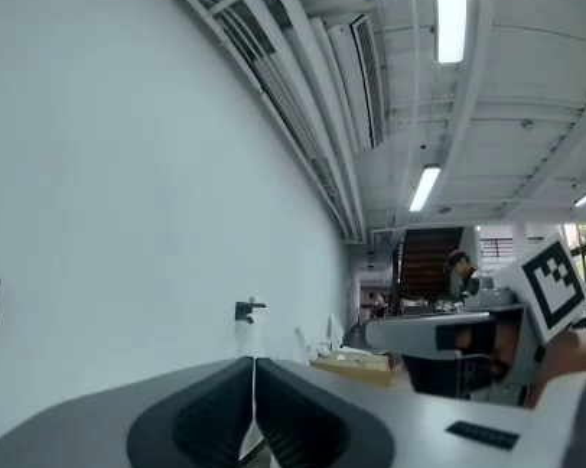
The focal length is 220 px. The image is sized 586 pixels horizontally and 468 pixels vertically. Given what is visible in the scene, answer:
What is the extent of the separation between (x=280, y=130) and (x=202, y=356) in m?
1.808

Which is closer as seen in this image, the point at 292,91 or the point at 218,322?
the point at 218,322

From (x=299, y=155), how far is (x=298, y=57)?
876 mm

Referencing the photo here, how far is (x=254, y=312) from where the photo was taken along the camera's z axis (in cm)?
107.9

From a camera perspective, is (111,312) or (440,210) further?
(440,210)

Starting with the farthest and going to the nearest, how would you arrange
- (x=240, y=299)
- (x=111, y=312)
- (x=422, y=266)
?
(x=422, y=266) > (x=240, y=299) > (x=111, y=312)

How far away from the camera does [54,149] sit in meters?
0.344

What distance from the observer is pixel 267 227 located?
1462 millimetres

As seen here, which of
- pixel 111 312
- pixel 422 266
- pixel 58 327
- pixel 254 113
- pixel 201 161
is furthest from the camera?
pixel 422 266

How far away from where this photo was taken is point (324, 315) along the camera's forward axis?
2.865 meters

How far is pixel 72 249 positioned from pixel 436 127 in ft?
9.449

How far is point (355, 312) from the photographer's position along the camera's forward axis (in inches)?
237.13

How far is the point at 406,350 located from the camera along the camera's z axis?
16.1cm

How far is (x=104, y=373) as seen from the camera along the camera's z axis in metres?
0.403

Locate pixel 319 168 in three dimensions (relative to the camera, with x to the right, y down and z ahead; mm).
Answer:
(307, -733, 2447)

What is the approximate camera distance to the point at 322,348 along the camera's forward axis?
1.894 meters

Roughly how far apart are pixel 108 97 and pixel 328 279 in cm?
309.9

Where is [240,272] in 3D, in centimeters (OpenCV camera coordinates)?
(-27.6, 20.3, 111.7)

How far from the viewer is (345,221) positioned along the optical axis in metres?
3.735

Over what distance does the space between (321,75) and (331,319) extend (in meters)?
2.958

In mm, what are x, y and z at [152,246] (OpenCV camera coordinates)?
(-470, 35, 636)

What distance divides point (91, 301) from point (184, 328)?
38.0 cm
